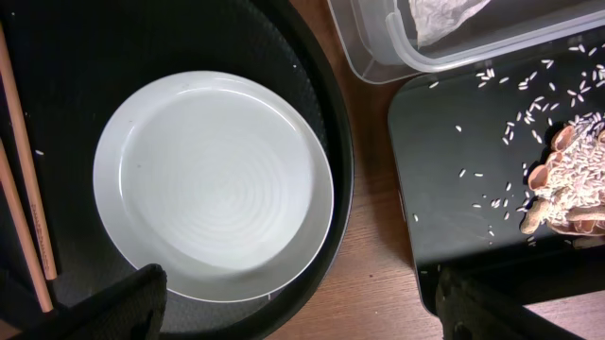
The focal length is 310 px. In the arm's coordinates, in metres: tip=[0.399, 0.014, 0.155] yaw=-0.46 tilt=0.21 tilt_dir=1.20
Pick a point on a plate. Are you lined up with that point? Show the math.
Plate: pixel (213, 176)
Where the gripper would land: (304, 171)
Gap right in the image ~ -0.075 m
Gap up in the image ~ -0.005 m
Image right, in the arm's axes = (cos(yaw), sin(yaw)) = (cos(-0.46), sin(-0.46)) = (0.896, -0.444)
Image up, in the arm's axes = (-sin(yaw), cos(yaw)) = (0.444, 0.896)
Move = gap right * image right + gap up * image up = -0.075 * (0.896, -0.444) + (-0.005) * (0.444, 0.896) = (-0.069, 0.029) m
New position = tip + move = (0.399, 0.014) + (-0.069, 0.029) = (0.330, 0.043) m
Length of the move = sqrt((-0.069)**2 + 0.029**2) = 0.075 m
Lined up (within 0.02 m)? 0.075 >= 0.02, so no
